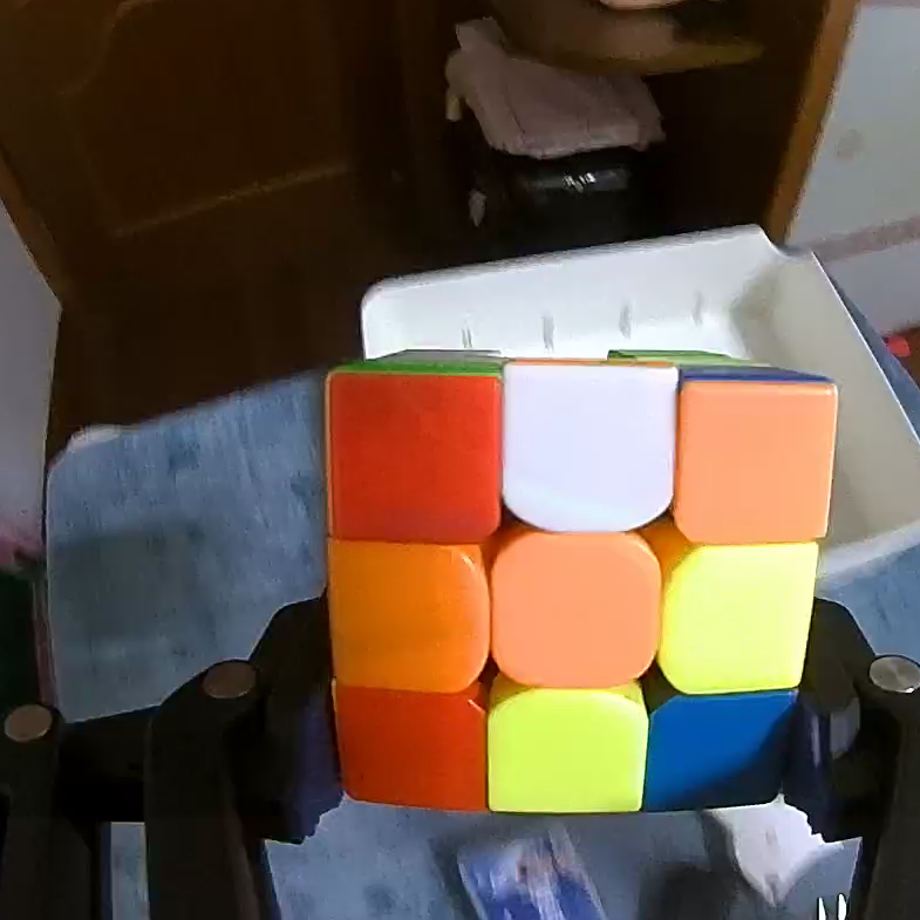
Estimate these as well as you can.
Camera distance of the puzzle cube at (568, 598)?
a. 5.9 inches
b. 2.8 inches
b. 2.8 inches
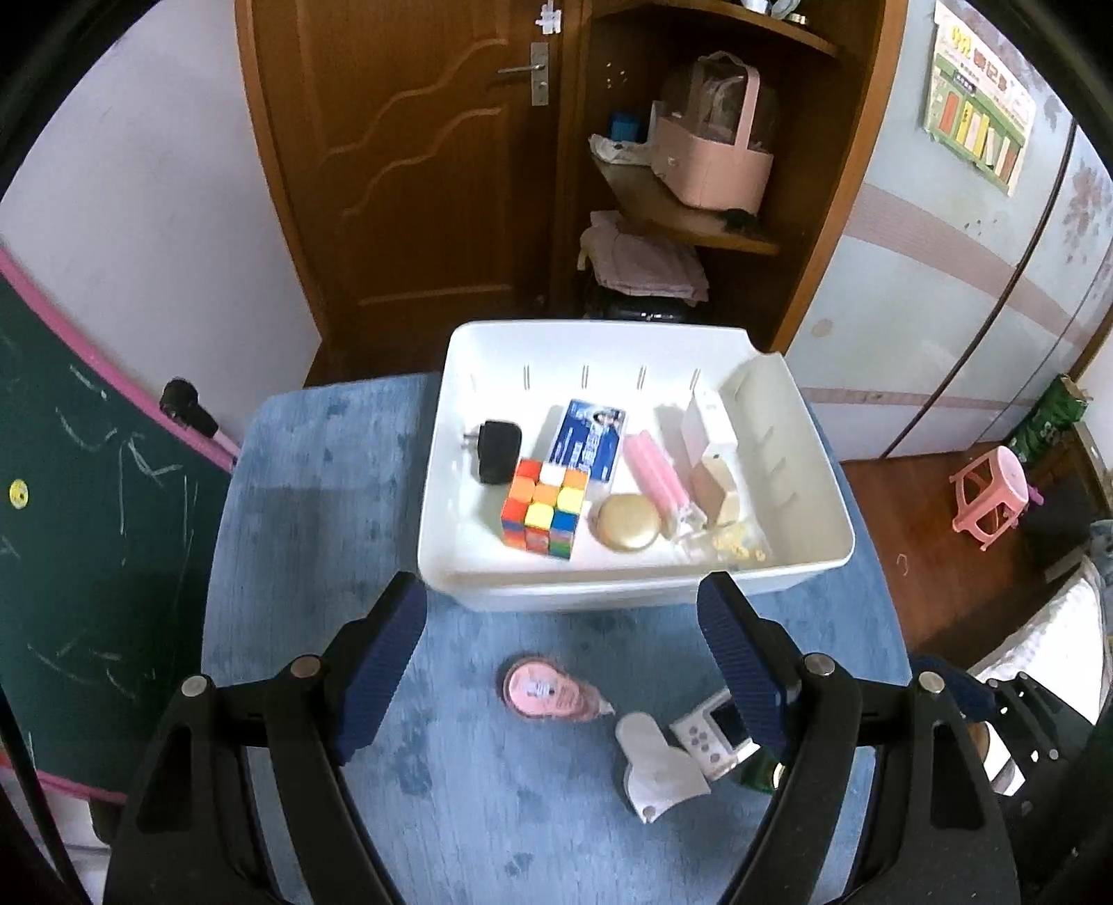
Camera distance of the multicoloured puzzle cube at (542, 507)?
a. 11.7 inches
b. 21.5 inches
a. 11.7 inches
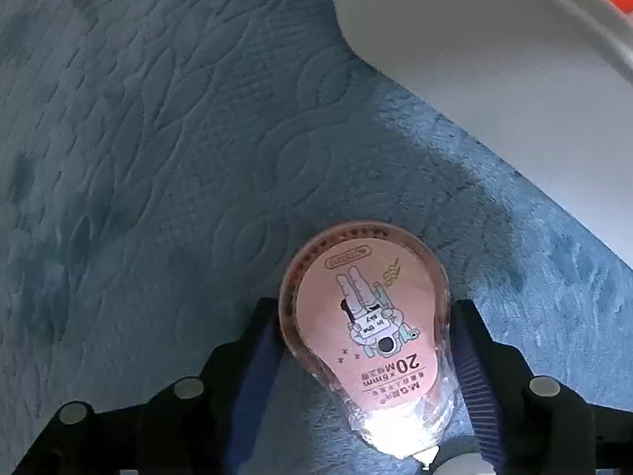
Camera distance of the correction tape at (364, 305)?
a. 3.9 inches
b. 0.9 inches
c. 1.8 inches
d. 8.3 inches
a. 3.9 inches
